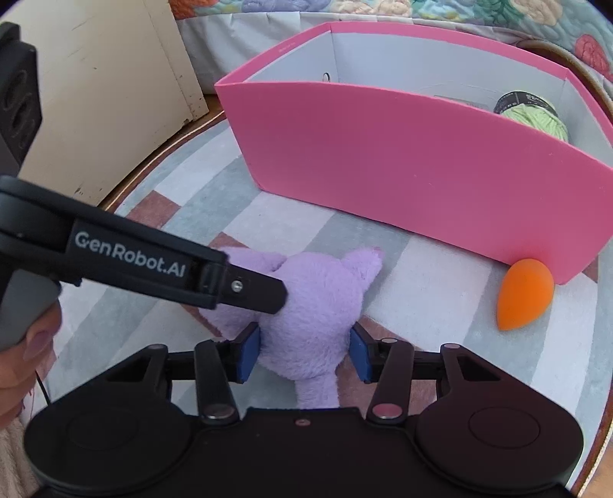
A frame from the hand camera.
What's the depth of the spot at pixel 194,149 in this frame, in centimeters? 32.0 cm
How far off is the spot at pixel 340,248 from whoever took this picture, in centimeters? 21.3 cm
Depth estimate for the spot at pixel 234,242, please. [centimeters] 23.0 cm
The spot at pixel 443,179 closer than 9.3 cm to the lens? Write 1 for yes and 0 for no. 0
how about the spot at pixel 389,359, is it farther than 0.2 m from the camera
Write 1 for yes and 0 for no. 0
